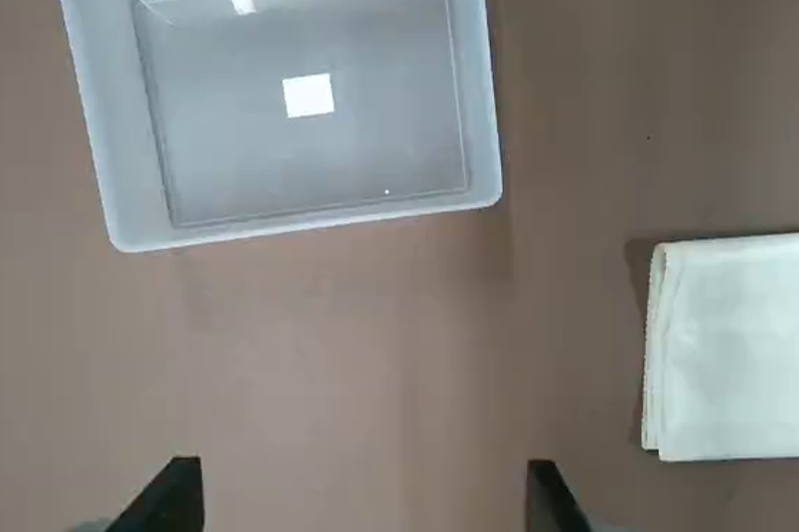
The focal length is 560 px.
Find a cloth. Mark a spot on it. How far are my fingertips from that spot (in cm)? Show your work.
Where the fingertips would meet: pixel (368, 468), depth ≈ 15.6 cm
Cloth: pixel (749, 315), depth ≈ 55.2 cm
Forward = object depth - fingertip depth = 55.2 - 15.6 = 39.6 cm
Right of the fingertips ≈ 36.1 cm
Down from the fingertips ≈ -2.3 cm
Straight-line distance = √(forward² + right² + down²) = √(39.6² + 36.1² + (-2.3)²) = 53.6 cm
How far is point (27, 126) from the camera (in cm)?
53.0
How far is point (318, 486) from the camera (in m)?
0.587
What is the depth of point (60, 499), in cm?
58.8
